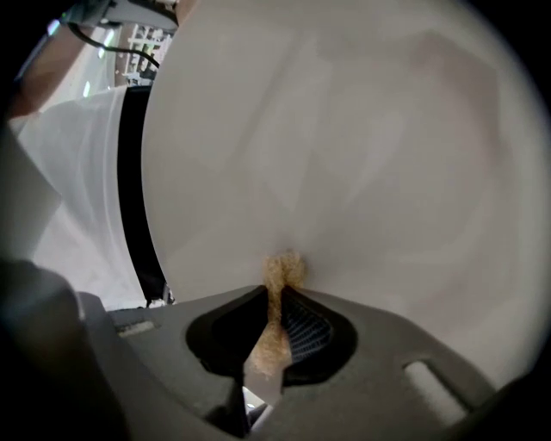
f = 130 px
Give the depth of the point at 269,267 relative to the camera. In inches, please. It's 4.3 inches away.
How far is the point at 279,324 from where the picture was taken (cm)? Depth: 9.4 centimetres.
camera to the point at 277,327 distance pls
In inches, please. It's 3.7 inches away.
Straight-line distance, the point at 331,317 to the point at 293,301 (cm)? Around 3.3 centimetres.
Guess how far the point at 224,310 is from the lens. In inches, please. It's 2.4 inches away.
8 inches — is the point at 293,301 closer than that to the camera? yep
